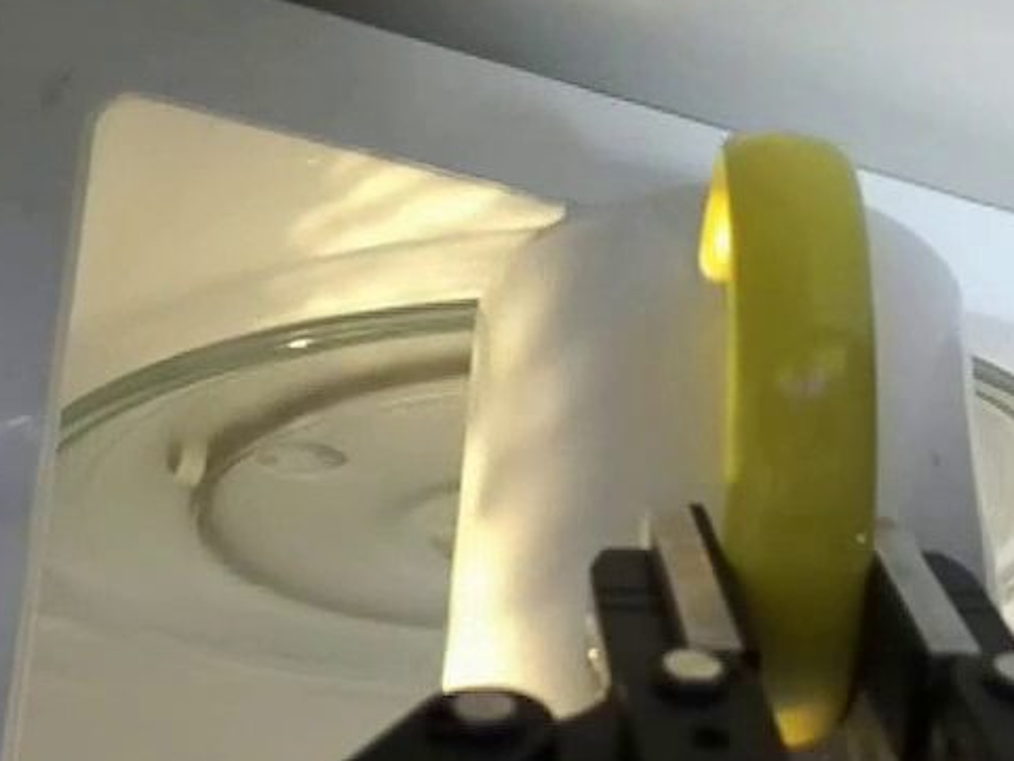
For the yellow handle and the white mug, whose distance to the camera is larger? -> the white mug
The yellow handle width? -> about 1.7 centimetres
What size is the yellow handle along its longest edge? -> about 7.3 centimetres
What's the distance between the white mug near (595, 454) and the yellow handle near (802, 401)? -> about 3.2 centimetres
